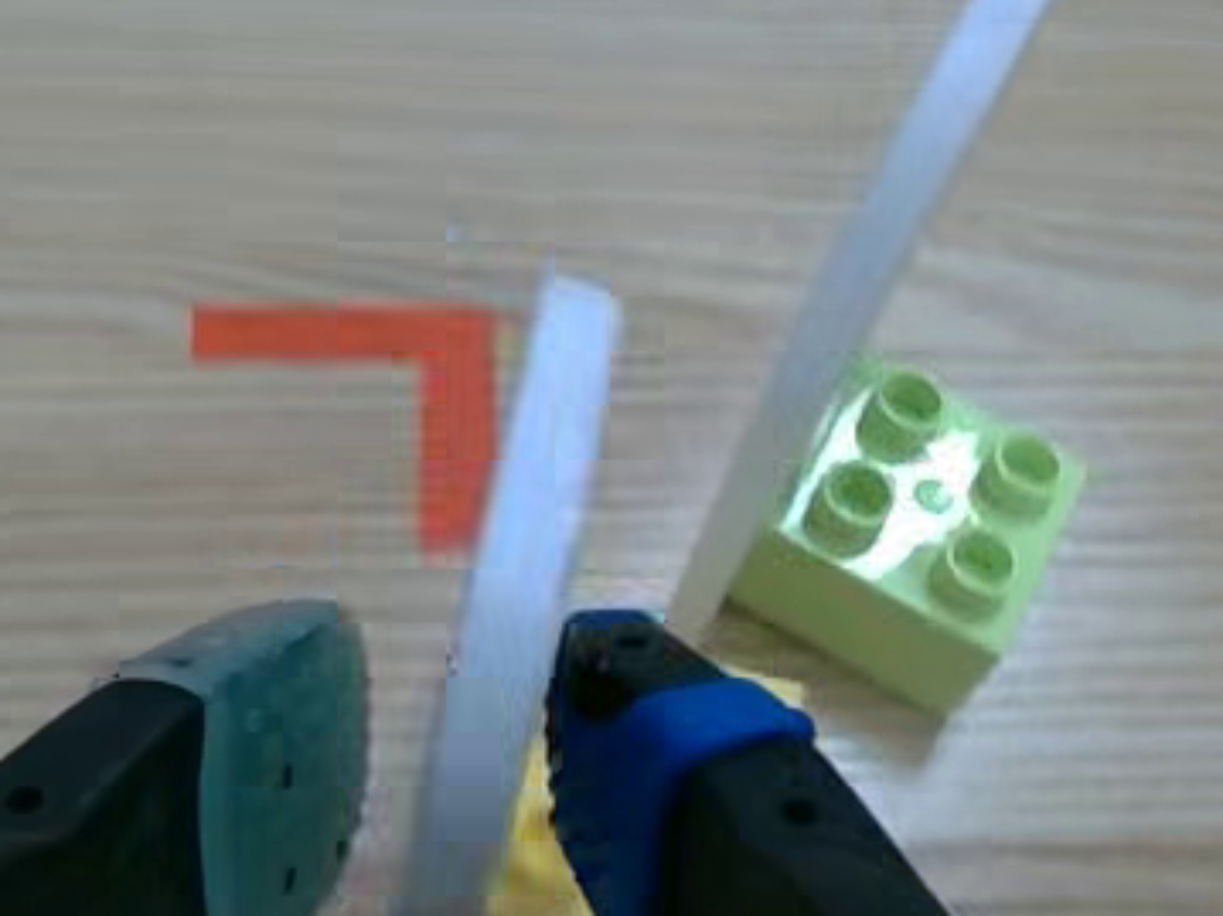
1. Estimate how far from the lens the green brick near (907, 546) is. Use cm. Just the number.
15.9
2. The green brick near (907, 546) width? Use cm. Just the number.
3.0
